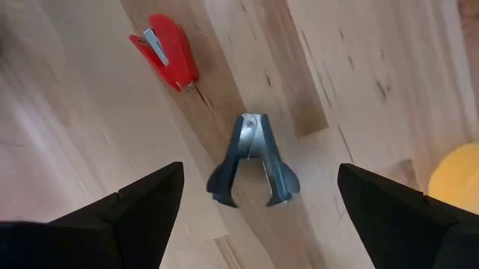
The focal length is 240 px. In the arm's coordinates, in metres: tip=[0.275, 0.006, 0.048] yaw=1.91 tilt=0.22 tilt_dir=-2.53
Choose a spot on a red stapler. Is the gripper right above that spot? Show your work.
Red stapler: pixel (166, 48)
Going straight down, the gripper lands at: (262, 162)
Error right in the picture ≈ -0.053 m
Error up in the picture ≈ 0.064 m
Picture right, in the arm's axes = (cos(yaw), sin(yaw)) = (cos(1.91), sin(1.91)) = (-0.333, 0.943)
Picture up, in the arm's axes = (-sin(yaw), cos(yaw)) = (-0.943, -0.333)
Move = error right × picture right + error up × picture up = -0.053 × (-0.333, 0.943) + 0.064 × (-0.943, -0.333) = (-0.043, -0.071) m
Target = tip + move = (0.275, 0.006) + (-0.043, -0.071) = (0.232, -0.065) m
Distance to move = √((-0.043)² + (-0.071)²) = 0.083 m
Lined up (within 0.02 m)? 0.083 ≥ 0.02, so no
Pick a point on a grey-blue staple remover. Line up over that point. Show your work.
Grey-blue staple remover: pixel (249, 137)
Going straight down, the gripper lands at: (262, 162)
Error right in the picture ≈ -0.008 m
Error up in the picture ≈ 0.014 m
Picture right, in the arm's axes = (cos(yaw), sin(yaw)) = (cos(1.91), sin(1.91)) = (-0.333, 0.943)
Picture up, in the arm's axes = (-sin(yaw), cos(yaw)) = (-0.943, -0.333)
Move = error right × picture right + error up × picture up = -0.008 × (-0.333, 0.943) + 0.014 × (-0.943, -0.333) = (-0.011, -0.012) m
Target = tip + move = (0.275, 0.006) + (-0.011, -0.012) = (0.264, -0.006) m
Distance to move = √((-0.011)² + (-0.012)²) = 0.016 m
Lined up before the move (within 0.02 m)? 0.016 < 0.02, so yes
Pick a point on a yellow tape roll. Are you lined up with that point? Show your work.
Yellow tape roll: pixel (456, 175)
Going straight down, the gripper lands at: (262, 162)
Error right in the picture ≈ 0.119 m
Error up in the picture ≈ -0.010 m
Picture right, in the arm's axes = (cos(yaw), sin(yaw)) = (cos(1.91), sin(1.91)) = (-0.333, 0.943)
Picture up, in the arm's axes = (-sin(yaw), cos(yaw)) = (-0.943, -0.333)
Move = error right × picture right + error up × picture up = 0.119 × (-0.333, 0.943) + (-0.010) × (-0.943, -0.333) = (-0.030, 0.116) m
Target = tip + move = (0.275, 0.006) + (-0.030, 0.116) = (0.245, 0.122) m
Distance to move = √((-0.030)² + 0.116²) = 0.120 m
Lined up (within 0.02 m)? 0.120 ≥ 0.02, so no
